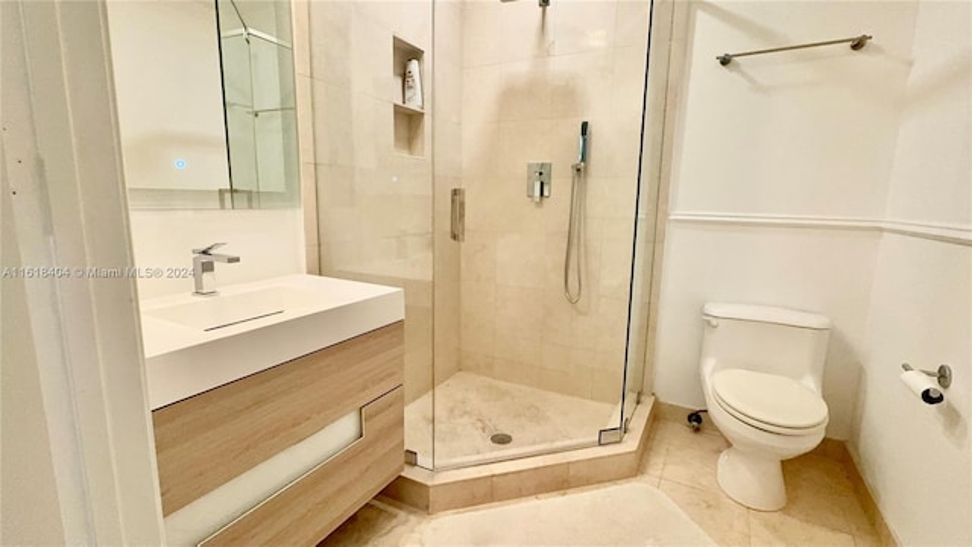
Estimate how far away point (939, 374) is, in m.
1.173
